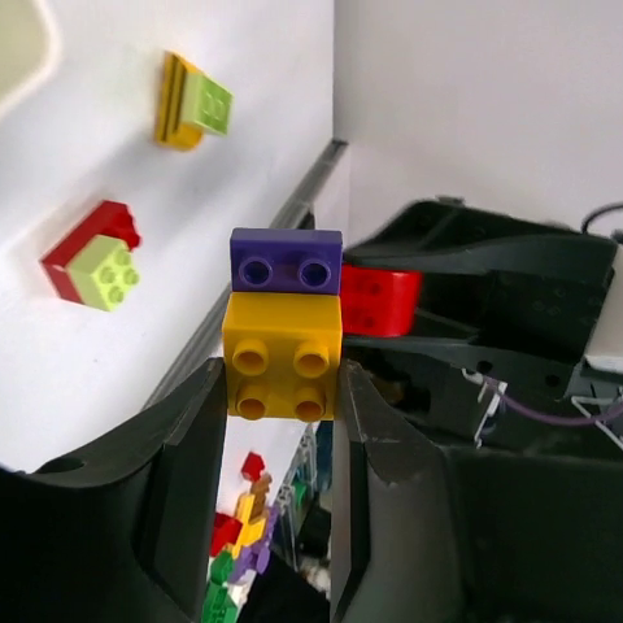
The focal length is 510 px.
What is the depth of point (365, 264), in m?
0.225
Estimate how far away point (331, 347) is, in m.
0.133
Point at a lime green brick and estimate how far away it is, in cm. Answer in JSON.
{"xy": [103, 273], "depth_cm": 29.0}
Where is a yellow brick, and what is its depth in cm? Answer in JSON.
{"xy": [282, 338], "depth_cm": 13.2}
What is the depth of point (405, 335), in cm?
24.8
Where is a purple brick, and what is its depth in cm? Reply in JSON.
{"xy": [273, 260], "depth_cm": 14.2}
